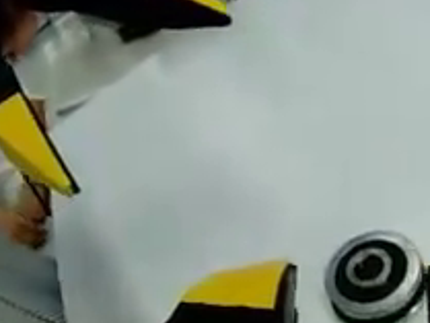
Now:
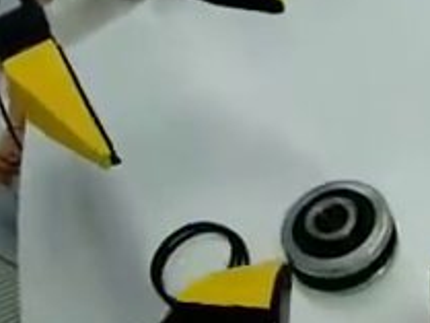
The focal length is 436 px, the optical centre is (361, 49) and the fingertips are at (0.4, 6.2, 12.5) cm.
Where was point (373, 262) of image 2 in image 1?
[408, 302]
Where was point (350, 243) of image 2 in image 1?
[387, 289]
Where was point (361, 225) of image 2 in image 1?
[395, 272]
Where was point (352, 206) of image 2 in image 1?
[387, 256]
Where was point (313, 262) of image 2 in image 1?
[355, 305]
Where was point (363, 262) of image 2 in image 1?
[398, 303]
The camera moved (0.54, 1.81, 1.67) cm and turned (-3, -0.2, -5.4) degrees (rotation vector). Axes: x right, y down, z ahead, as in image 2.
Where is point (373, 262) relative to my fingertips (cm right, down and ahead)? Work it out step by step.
Same point in image 1: (408, 302)
Lens distortion: too large to triangulate
Depth: about 13.8 cm
Right of the camera: about 0.4 cm
Down from the camera: about 7.3 cm
Offset = (right, down, depth) - fingertips = (0.4, 7.3, 13.8) - (0.4, 6.2, 12.5) = (0.0, 1.1, 1.3) cm
Between the fingers? maybe
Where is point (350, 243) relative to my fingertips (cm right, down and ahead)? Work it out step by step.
Same point in image 1: (387, 289)
Lens distortion: too large to triangulate
Depth: about 13.9 cm
Right of the camera: about -0.4 cm
Down from the camera: about 6.7 cm
Offset = (right, down, depth) - fingertips = (-0.4, 6.7, 13.9) - (0.4, 6.2, 12.5) = (-0.8, 0.5, 1.4) cm
Between the fingers? maybe
